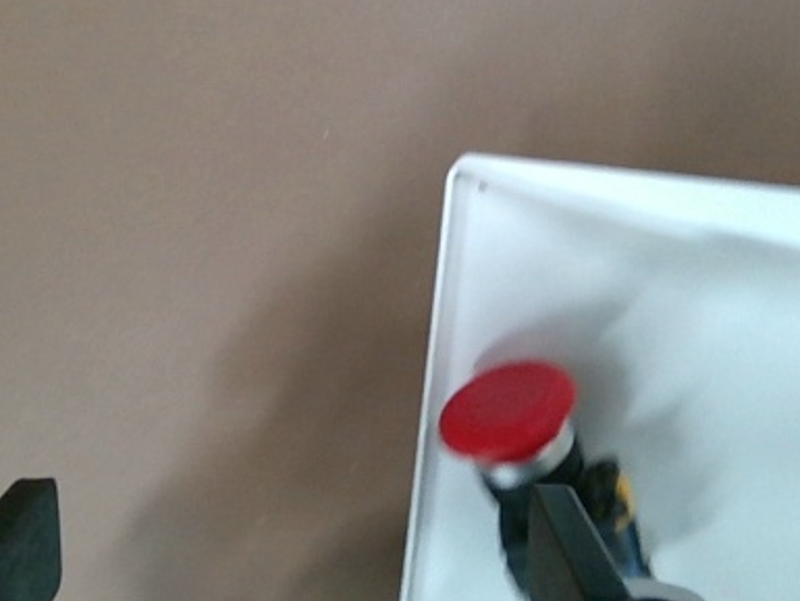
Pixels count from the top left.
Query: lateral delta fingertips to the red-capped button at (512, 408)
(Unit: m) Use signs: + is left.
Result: -0.054
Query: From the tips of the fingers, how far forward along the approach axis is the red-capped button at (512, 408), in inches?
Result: 2.1
